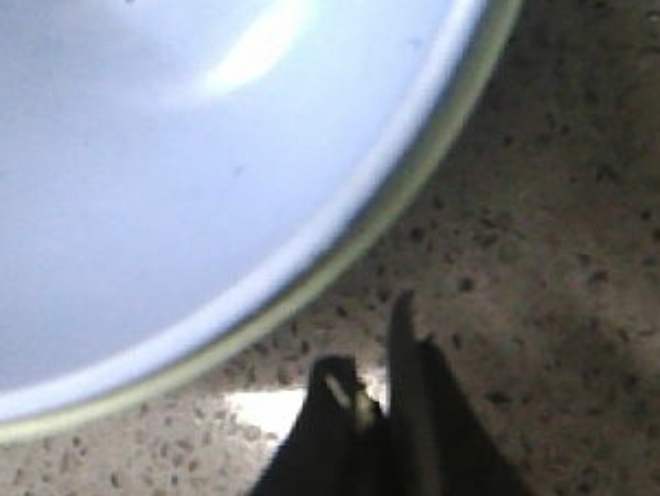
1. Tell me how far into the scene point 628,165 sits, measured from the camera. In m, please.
0.144 m or so.
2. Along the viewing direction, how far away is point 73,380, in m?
0.099 m or so.
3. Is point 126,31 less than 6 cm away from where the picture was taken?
nope
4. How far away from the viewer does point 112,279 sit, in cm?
It's about 11.9 cm away.
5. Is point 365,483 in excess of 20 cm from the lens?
nope
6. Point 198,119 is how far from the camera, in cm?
That's 14.0 cm.
